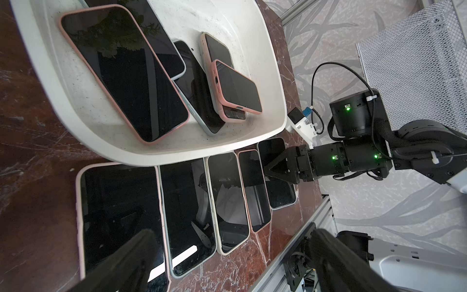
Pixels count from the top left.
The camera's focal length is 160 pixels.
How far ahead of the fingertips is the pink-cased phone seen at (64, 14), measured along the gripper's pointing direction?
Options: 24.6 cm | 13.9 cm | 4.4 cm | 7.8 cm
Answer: 13.9 cm
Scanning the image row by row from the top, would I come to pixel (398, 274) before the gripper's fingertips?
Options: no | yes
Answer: no
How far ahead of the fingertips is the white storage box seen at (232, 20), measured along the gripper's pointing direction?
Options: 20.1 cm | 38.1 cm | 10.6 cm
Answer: 38.1 cm
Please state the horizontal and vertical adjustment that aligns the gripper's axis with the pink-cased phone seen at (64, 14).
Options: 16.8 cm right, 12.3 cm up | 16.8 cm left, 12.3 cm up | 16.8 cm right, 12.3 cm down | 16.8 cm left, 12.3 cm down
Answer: 16.8 cm left, 12.3 cm up
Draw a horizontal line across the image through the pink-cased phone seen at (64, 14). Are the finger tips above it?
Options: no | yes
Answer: no
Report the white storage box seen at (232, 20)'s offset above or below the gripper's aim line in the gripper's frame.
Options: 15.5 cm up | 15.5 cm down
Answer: 15.5 cm up
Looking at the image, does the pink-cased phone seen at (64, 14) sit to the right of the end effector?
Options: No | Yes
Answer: No
